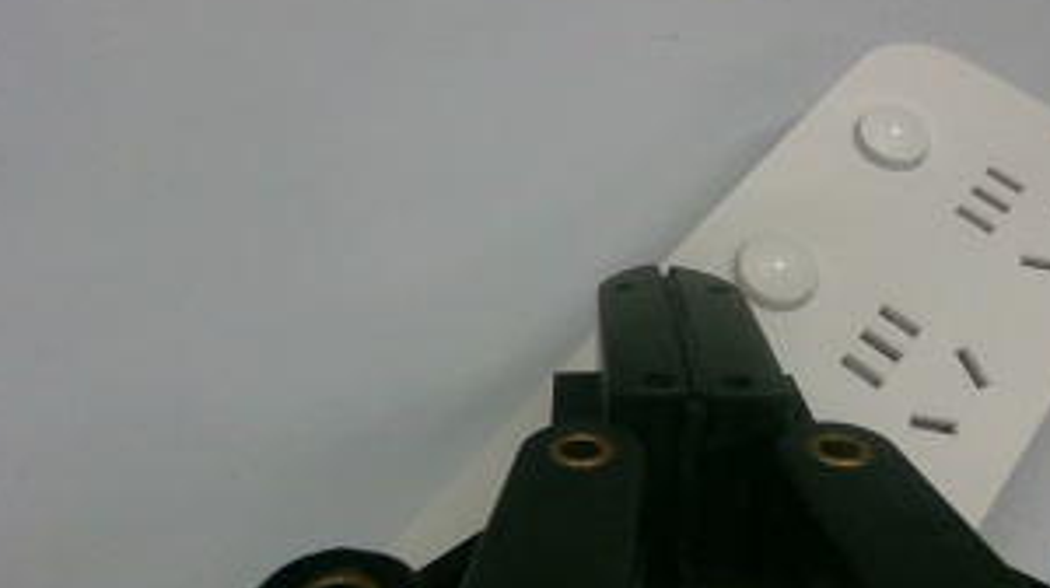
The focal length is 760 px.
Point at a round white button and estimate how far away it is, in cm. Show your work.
Pixel: (890, 127)
Endpoints: (860, 127), (927, 149)
Apparent span = sqrt((927 - 860)^2 + (149 - 127)^2) = 71 px
Real span ≈ 1.4 cm
Distance from the camera = focal length * real span / apparent span = 760 * 1.4 / 71 = 15.0 cm
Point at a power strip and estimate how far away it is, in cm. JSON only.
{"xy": [932, 232], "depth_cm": 14.3}
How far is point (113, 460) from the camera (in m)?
0.146
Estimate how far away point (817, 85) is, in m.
0.201
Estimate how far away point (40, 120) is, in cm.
18.1
